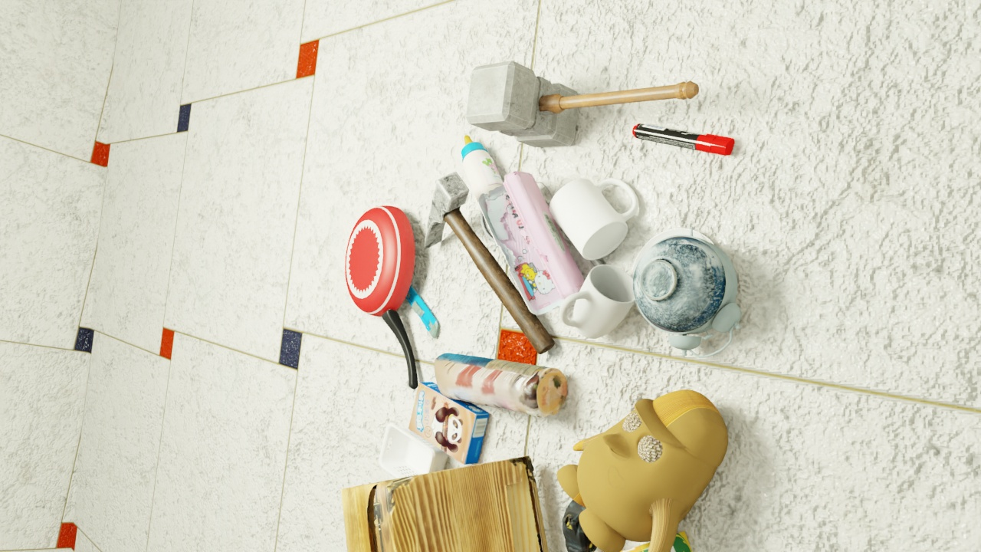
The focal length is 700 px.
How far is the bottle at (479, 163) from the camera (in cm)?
116.2
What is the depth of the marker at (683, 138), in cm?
92.9
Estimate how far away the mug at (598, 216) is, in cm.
98.5
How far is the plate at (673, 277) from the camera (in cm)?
91.7
